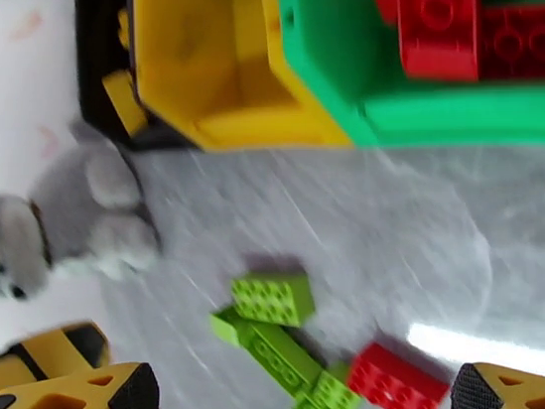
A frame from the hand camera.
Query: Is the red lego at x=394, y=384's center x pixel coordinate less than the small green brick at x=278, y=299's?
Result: no
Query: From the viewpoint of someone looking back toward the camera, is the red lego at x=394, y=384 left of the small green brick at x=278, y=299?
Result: yes
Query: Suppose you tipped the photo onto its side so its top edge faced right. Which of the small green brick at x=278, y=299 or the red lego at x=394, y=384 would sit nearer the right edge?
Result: the small green brick
